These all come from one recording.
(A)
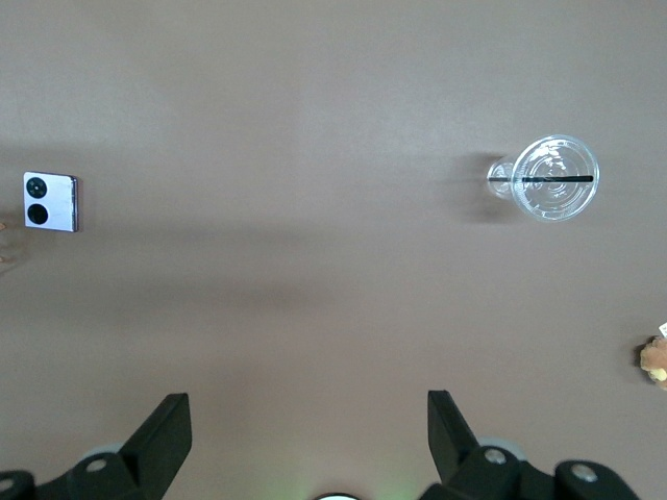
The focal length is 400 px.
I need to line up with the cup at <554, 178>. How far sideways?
Something like 0.262 m to the right.
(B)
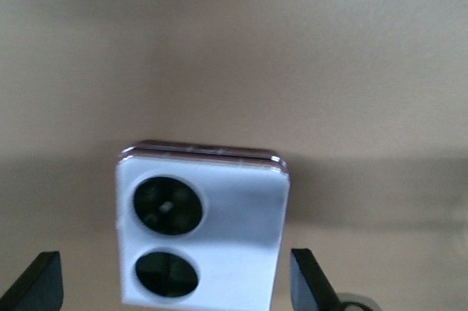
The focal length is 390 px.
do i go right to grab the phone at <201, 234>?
Yes
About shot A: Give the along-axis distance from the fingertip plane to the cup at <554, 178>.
0.302 m ahead.
